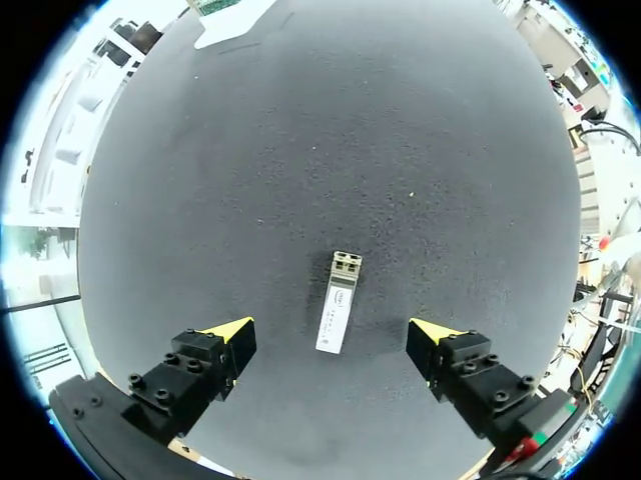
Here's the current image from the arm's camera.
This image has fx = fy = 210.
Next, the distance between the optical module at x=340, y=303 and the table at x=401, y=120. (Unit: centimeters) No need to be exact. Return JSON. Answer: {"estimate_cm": 11}
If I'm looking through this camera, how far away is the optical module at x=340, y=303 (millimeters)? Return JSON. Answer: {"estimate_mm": 105}
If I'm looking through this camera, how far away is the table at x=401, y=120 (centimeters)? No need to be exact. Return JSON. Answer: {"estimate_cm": 11}
